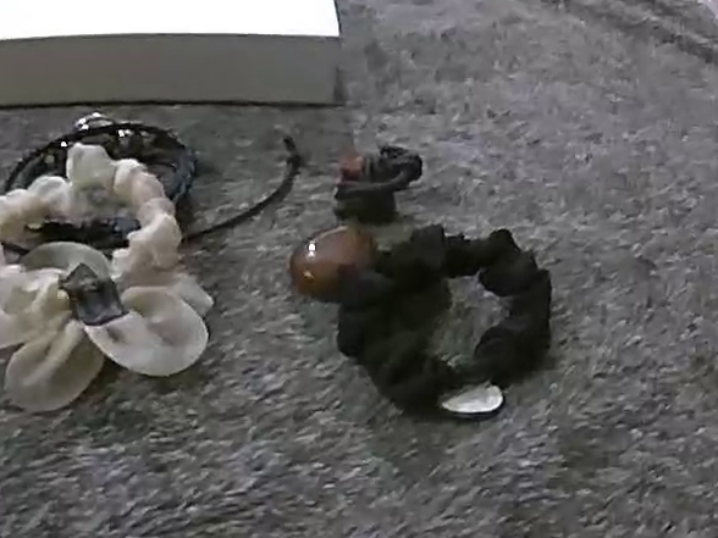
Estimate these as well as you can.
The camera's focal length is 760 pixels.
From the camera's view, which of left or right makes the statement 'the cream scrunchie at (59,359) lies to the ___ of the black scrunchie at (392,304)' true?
left
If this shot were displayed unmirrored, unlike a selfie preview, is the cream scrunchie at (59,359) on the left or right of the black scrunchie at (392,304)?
left
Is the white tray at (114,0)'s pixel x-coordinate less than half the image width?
yes
